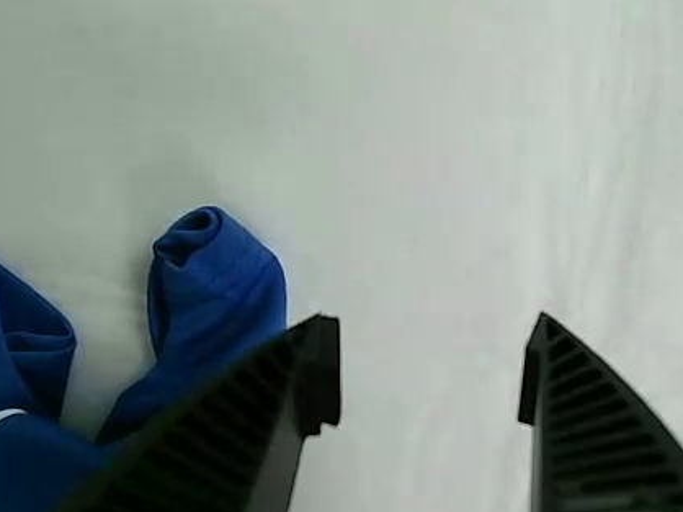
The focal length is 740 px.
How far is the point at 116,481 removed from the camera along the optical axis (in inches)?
3.58

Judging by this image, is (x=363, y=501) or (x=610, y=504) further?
(x=363, y=501)

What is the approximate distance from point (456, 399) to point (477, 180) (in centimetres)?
6.8

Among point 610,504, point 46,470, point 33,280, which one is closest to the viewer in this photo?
point 610,504

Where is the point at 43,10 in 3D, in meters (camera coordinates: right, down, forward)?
(-0.095, -0.079, 0.240)

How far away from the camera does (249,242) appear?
8.37 inches

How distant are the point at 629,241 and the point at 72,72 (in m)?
0.18

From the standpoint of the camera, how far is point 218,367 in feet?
0.71

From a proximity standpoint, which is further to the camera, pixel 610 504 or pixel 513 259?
pixel 513 259

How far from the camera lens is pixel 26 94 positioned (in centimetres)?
24.4

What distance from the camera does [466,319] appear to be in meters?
0.23

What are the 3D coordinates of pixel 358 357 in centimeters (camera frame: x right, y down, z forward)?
(0.5, 3.2, 23.4)

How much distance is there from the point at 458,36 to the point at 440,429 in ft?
0.40

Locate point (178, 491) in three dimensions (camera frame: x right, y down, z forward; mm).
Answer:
(-19, 28, 90)

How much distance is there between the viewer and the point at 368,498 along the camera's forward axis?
0.24m

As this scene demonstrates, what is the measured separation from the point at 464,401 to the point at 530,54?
107mm

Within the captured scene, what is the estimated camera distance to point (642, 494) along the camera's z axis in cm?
8.5

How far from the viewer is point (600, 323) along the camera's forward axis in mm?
219

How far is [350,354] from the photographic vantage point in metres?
0.23

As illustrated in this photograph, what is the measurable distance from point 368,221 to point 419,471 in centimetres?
8.1

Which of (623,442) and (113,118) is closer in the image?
(623,442)

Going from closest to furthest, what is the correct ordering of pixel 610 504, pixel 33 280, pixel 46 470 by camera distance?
pixel 610 504
pixel 46 470
pixel 33 280

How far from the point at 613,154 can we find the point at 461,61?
0.172ft
